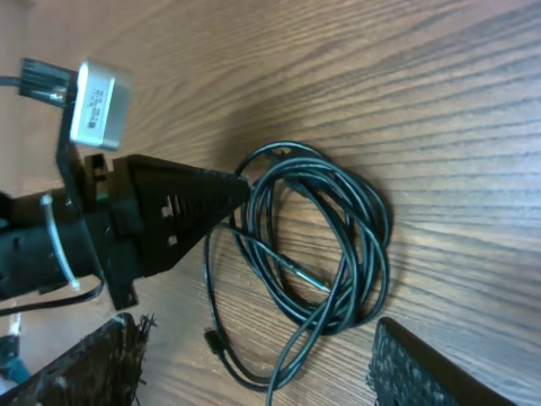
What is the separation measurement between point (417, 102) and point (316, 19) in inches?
4.05

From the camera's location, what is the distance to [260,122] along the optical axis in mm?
300

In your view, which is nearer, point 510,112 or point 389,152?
point 510,112

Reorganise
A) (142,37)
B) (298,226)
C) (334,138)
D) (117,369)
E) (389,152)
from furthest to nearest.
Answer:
(142,37) → (298,226) → (334,138) → (389,152) → (117,369)

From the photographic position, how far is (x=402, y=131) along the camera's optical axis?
22.0 centimetres

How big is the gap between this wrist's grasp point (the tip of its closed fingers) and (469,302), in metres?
0.149

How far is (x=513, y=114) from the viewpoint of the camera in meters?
0.182

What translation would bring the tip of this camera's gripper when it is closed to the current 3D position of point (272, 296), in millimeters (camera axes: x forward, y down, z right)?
(185, 37, 4)

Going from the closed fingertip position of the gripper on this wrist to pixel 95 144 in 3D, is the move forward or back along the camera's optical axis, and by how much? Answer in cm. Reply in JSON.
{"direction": "forward", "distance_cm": 9.6}

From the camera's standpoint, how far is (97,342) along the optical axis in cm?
7.2

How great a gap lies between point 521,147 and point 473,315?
8.9cm

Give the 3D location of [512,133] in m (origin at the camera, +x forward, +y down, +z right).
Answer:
(0.183, -0.034, 0.120)

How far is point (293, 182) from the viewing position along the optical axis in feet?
0.851

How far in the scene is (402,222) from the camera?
0.723 ft

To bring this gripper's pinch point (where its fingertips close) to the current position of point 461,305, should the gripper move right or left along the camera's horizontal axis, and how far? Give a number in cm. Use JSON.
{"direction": "right", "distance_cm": 10.5}

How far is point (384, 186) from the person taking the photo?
22.8 cm

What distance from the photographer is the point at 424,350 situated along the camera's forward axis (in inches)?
2.94

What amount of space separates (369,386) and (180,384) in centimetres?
22.4

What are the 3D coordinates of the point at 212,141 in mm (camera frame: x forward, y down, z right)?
(344, -58, -55)

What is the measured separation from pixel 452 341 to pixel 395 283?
4.2cm

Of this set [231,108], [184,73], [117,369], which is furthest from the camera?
[184,73]

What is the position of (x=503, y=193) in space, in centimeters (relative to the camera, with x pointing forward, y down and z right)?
(18.5, -0.5, 11.7)

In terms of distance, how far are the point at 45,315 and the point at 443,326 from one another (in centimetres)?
74.6

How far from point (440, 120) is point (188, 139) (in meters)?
0.243

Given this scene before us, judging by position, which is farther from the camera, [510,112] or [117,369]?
[510,112]

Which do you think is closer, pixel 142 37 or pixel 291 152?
pixel 291 152

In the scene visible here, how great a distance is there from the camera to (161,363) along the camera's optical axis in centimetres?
40.5
